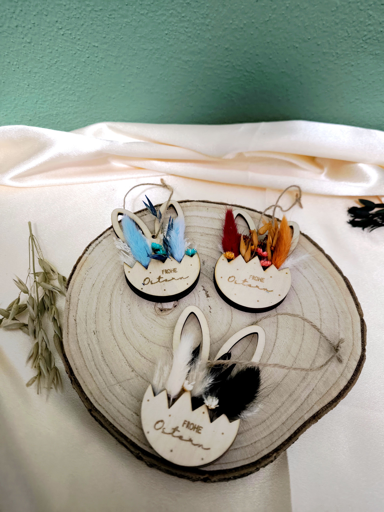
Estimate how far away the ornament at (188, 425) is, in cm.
25.9
